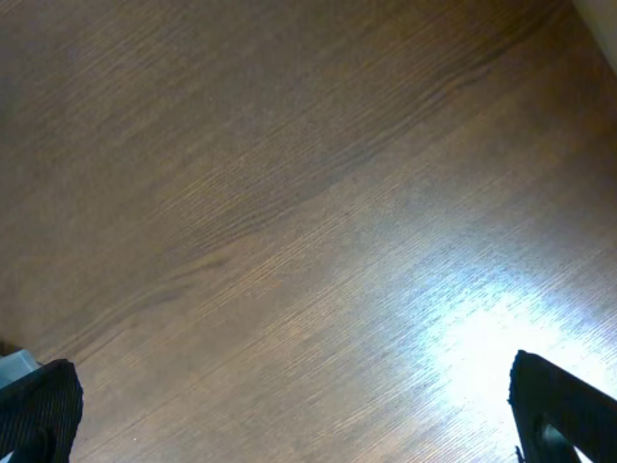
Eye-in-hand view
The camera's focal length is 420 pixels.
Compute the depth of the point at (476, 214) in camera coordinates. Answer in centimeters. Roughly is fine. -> I'd estimate 38 centimeters.
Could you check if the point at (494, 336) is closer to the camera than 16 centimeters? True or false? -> False
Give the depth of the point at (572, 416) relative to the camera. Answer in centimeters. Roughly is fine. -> Around 8 centimeters.
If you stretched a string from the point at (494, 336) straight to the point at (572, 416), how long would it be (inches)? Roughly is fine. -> Around 14 inches, point to point.
